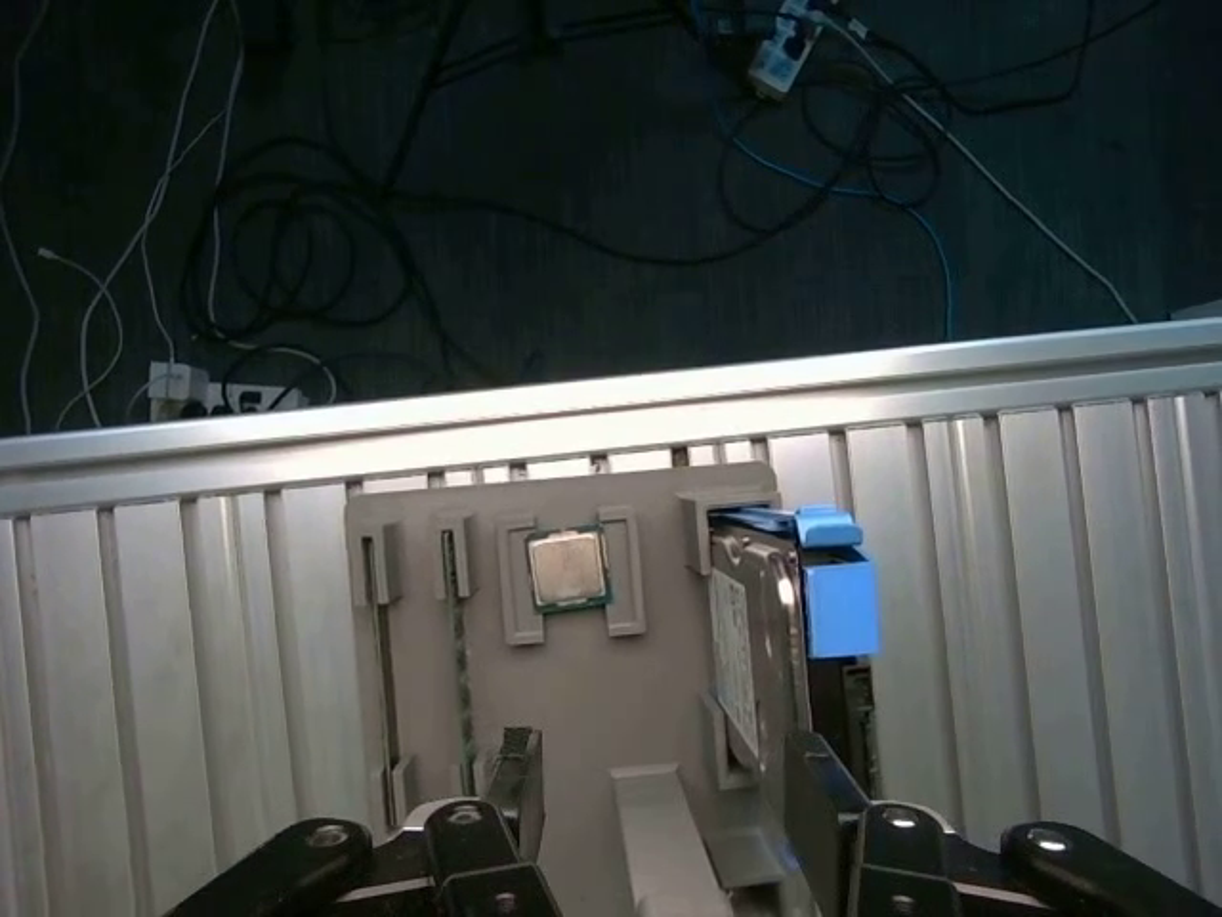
* **the small chip near column 566, row 558 grasp width:** 3.3 centimetres
* **the small chip near column 566, row 558 z distance from camera:** 34.8 centimetres
